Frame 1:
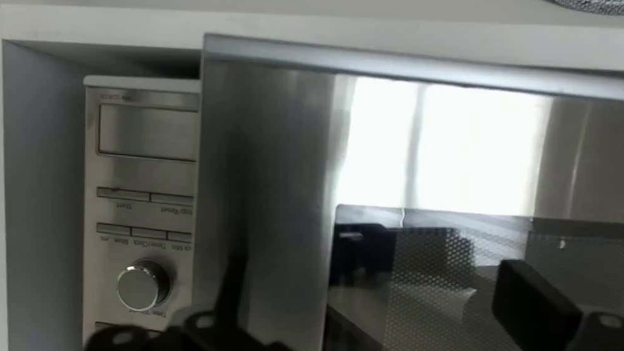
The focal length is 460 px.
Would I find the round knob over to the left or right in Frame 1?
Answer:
Left.
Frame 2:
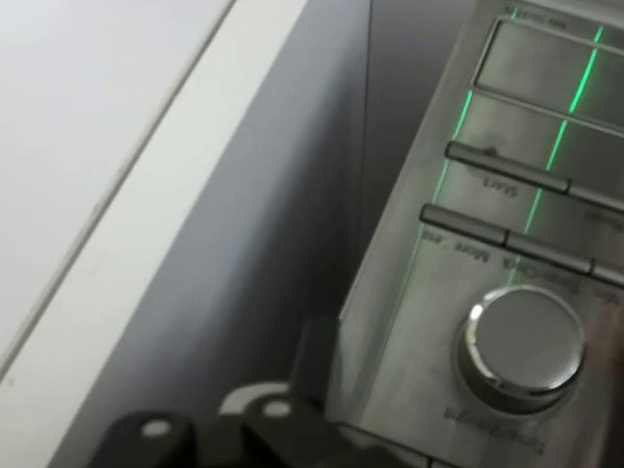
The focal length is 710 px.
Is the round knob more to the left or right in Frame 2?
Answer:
Right.
